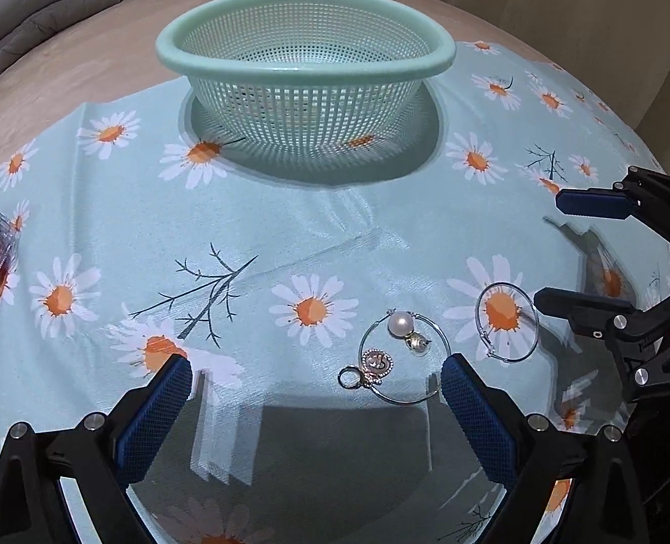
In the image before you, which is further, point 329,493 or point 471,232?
point 471,232

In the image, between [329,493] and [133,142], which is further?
[133,142]

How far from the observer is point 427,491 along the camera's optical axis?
0.361 ft

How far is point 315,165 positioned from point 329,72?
74 millimetres

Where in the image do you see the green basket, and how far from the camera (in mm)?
[306,88], 124 mm

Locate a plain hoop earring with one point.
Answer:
(506, 322)

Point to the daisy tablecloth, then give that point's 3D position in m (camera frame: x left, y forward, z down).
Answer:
[264, 254], at (0.036, 0.156, -0.009)

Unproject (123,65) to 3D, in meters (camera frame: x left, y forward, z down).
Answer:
(0.250, 0.248, -0.251)

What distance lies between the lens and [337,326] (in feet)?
0.47

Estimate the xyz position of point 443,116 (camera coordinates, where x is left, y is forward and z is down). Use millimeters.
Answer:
(-94, 231, -132)

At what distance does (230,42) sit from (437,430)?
32.4 cm

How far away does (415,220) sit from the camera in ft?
0.58

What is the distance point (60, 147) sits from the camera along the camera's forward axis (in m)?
0.17

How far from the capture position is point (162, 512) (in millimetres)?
88

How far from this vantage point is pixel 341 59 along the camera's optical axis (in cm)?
25.4

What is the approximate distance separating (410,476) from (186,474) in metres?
0.10

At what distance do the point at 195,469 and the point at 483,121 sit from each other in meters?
0.32

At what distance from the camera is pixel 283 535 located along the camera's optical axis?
0.09m

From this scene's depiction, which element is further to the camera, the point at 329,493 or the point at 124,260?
the point at 124,260

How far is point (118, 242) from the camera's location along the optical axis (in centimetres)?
14.6
